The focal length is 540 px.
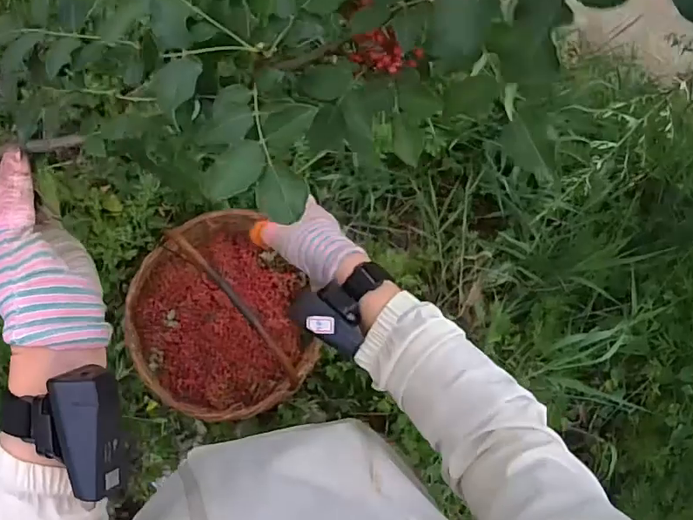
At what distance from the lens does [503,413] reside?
37.9 cm

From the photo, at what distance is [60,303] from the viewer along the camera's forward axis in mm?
264

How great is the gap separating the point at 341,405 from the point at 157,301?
49.2 centimetres

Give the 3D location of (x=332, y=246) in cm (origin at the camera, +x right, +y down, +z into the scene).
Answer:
(-1.3, -1.2, 49.9)

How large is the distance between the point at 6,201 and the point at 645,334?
122.3 centimetres

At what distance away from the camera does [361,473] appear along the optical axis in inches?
15.60

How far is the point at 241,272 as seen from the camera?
115.3 cm

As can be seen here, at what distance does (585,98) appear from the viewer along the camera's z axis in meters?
1.16

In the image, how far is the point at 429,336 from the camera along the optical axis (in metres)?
0.43

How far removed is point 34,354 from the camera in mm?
252

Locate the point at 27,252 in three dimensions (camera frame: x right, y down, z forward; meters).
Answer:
(-0.171, -0.005, 0.252)

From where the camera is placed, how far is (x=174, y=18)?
0.21 metres

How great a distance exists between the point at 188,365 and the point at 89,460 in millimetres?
905

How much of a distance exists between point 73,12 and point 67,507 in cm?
28.8

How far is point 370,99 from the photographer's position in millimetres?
254

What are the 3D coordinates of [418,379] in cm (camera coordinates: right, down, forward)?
(6.0, 9.5, 42.3)

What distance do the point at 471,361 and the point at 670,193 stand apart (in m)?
1.09
